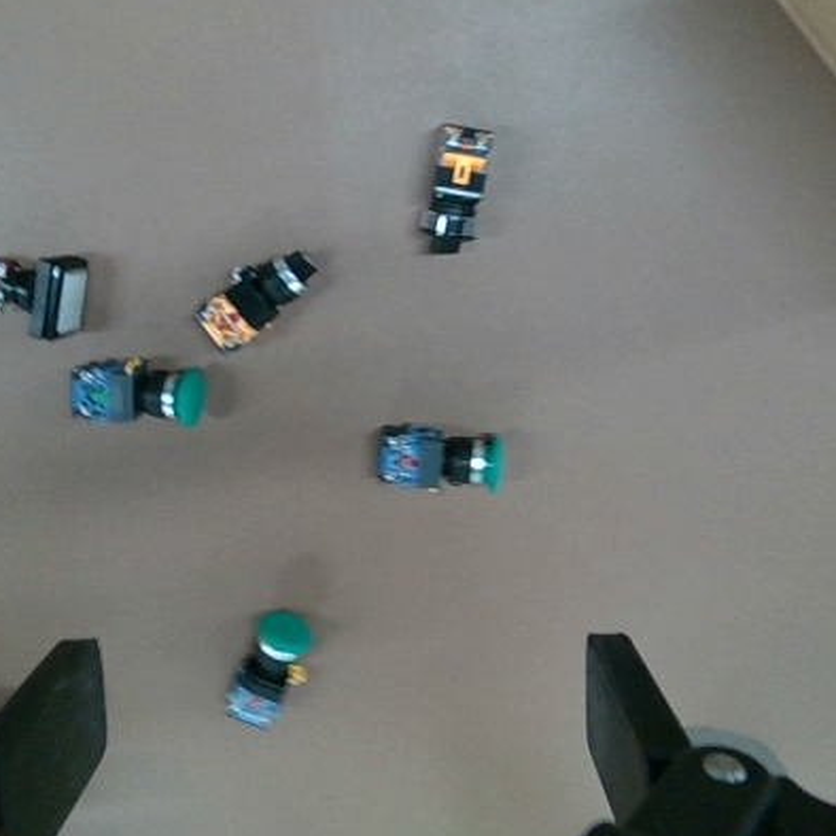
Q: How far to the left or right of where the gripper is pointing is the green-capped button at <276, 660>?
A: Probably 6.9 cm to the left.
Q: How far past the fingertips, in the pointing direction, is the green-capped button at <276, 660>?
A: 37.4 cm more.
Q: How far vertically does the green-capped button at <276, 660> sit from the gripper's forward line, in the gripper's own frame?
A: Move 19.5 cm down.
